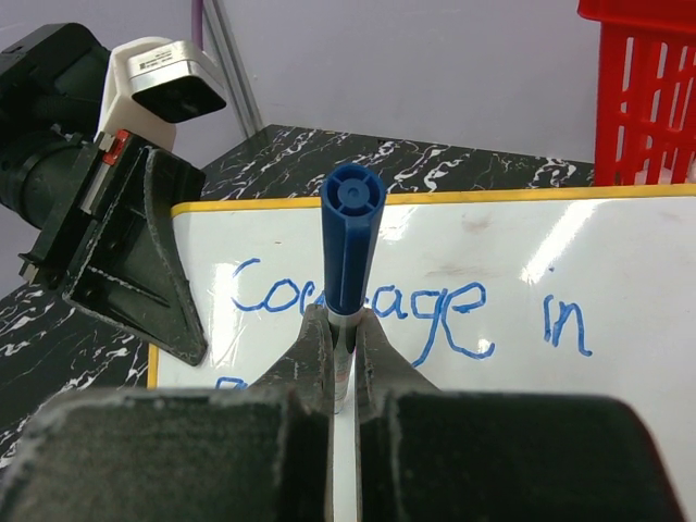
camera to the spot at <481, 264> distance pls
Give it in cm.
Its depth is about 20.7 cm.
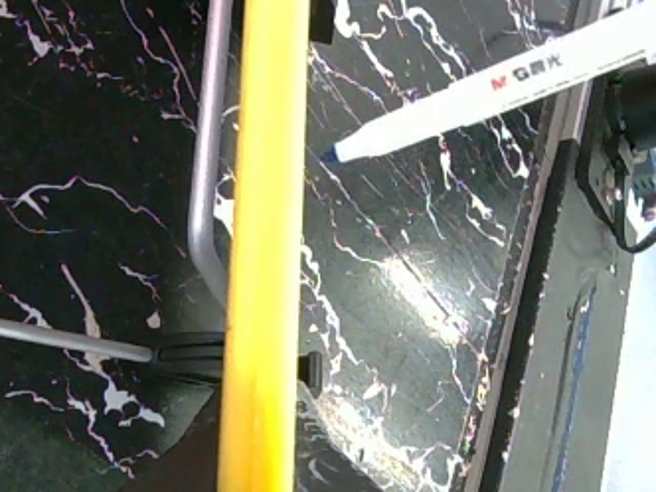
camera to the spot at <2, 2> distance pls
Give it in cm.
Its depth is about 23.9 cm.
